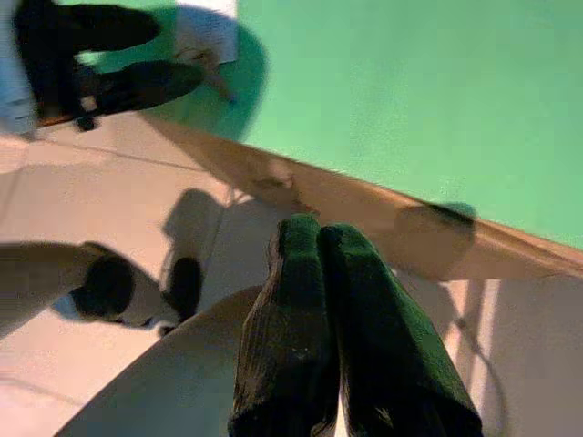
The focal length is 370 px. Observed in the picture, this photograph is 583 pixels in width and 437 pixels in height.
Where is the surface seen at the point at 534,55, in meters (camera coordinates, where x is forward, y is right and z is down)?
(0.223, 0.148, -0.100)

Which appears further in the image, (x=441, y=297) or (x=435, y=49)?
(x=441, y=297)

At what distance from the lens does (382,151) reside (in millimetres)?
229

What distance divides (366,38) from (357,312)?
230 mm

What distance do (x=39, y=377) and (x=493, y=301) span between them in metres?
0.851

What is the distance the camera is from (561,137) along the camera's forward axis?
209 millimetres

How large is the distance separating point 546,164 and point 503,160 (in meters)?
0.023

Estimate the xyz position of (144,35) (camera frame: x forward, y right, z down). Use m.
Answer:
(0.275, -0.113, -0.138)

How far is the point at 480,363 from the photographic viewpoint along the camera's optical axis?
56.8 cm

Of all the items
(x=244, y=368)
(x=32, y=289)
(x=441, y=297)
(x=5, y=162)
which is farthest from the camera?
(x=5, y=162)

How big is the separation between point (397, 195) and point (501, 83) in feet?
0.300

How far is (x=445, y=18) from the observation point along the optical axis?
238mm

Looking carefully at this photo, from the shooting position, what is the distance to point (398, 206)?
26.4 centimetres

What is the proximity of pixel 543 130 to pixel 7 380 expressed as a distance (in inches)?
37.94

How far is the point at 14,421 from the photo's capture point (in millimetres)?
708

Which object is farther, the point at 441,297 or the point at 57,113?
the point at 441,297

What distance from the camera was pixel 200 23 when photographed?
277 mm

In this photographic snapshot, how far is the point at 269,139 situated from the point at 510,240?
0.167 m

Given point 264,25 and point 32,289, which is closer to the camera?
point 264,25

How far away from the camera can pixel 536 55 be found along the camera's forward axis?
0.730 ft

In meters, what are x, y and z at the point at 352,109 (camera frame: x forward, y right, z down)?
(0.235, 0.038, -0.070)

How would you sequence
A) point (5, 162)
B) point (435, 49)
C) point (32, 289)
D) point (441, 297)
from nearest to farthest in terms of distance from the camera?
point (435, 49) < point (32, 289) < point (441, 297) < point (5, 162)

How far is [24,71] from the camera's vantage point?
17.4 centimetres
